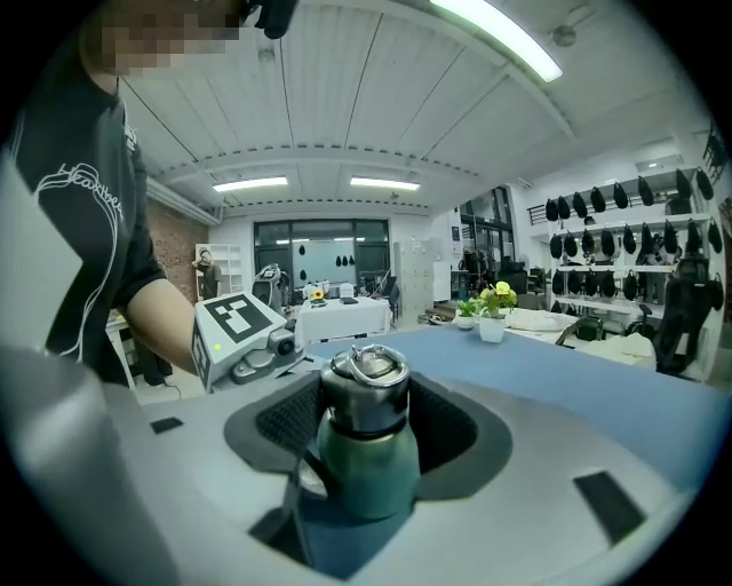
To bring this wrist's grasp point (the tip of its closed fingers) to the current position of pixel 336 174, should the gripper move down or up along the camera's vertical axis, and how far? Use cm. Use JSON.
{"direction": "up", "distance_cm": 210.0}

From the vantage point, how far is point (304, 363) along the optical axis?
170mm

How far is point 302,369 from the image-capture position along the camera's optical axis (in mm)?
161

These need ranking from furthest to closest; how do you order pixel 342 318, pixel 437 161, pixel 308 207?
pixel 308 207 > pixel 437 161 > pixel 342 318

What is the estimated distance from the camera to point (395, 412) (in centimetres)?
8.3

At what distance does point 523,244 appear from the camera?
15.660ft

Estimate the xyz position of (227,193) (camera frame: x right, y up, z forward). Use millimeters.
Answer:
(-2762, 1914, 2649)

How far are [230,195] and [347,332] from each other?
12.206 feet

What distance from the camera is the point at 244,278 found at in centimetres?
346.9

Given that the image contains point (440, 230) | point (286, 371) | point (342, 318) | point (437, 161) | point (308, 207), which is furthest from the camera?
point (440, 230)

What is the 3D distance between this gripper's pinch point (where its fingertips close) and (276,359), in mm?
85

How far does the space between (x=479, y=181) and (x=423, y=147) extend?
1506 millimetres

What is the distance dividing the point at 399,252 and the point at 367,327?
113.63 inches

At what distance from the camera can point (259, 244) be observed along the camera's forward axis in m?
3.751

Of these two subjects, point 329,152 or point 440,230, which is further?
point 440,230

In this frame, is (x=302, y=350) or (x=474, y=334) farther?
(x=474, y=334)

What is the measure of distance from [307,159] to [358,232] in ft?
7.961

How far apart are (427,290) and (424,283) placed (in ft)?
0.594

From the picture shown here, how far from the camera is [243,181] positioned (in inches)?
76.55

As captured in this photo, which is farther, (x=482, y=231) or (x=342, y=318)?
(x=482, y=231)

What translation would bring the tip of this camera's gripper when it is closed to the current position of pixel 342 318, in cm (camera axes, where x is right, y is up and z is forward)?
(-16.3, -17.2, 119.2)

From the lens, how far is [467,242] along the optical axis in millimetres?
4819

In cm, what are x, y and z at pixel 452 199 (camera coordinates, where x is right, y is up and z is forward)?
(205.3, 210.3, 352.7)

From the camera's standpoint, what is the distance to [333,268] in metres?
4.254

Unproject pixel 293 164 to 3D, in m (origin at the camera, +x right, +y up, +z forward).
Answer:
(-1.128, 1.980, 2.263)

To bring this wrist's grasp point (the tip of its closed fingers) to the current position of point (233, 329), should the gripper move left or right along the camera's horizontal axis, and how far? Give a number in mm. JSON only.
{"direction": "left", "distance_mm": 106}

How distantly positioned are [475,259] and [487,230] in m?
1.330
